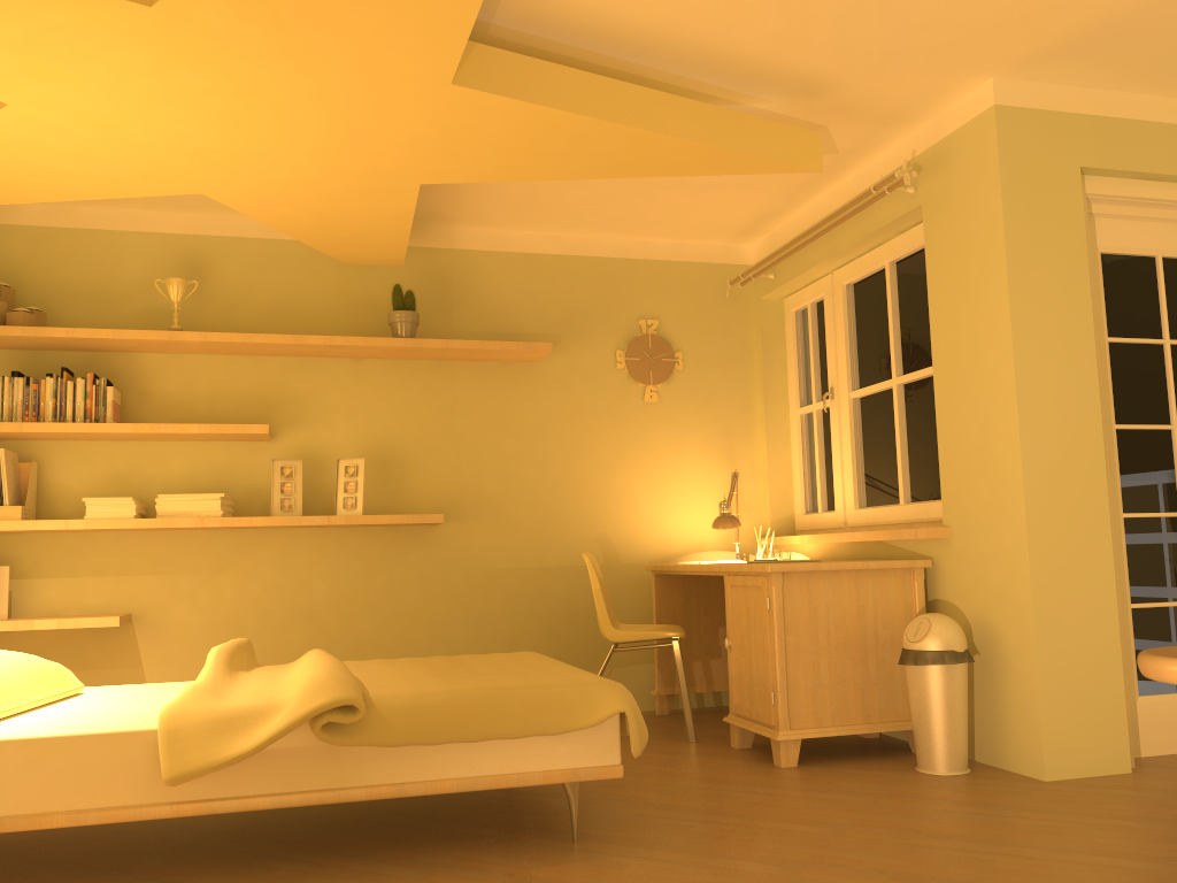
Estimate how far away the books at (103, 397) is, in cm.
439.6
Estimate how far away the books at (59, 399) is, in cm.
435.1
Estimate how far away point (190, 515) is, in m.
4.43
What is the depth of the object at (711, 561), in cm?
490.6
